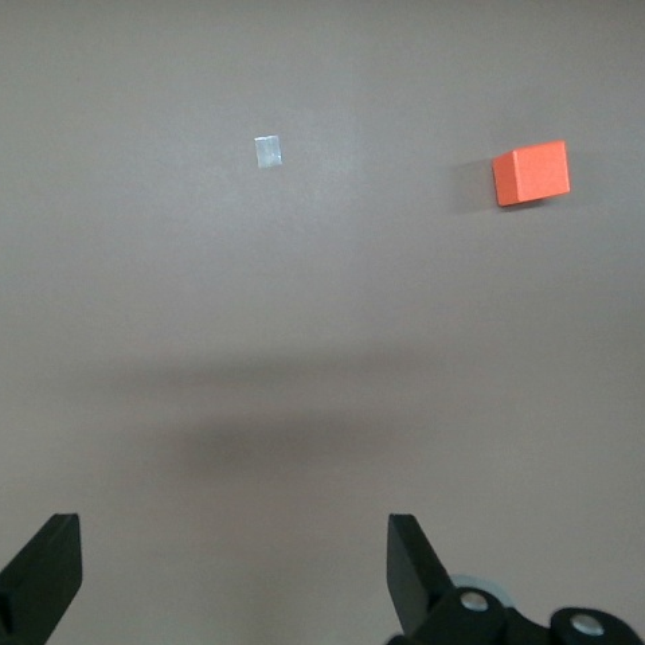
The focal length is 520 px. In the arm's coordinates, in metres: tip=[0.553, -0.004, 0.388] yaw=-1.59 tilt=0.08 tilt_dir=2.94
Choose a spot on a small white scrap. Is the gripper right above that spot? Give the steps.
Small white scrap: at (269, 155)
Spot straight below the gripper: (264, 324)
Offset right in the image ≈ 0.009 m
Offset up in the image ≈ 0.173 m
Image right, in the arm's axes = (cos(yaw), sin(yaw)) = (cos(-1.59), sin(-1.59)) = (-0.019, -1.000)
Image up, in the arm's axes = (-sin(yaw), cos(yaw)) = (1.000, -0.019)
Move = offset right · image right + offset up · image up = 0.009 · (-0.019, -1.000) + 0.173 · (1.000, -0.019) = (0.173, -0.012) m
Goal = tip + move = (0.553, -0.004) + (0.173, -0.012) = (0.726, -0.016) m
Length of the move = √(0.173² + (-0.012)²) = 0.173 m
Lined up (within 0.02 m)? 0.173 ≥ 0.02, so no
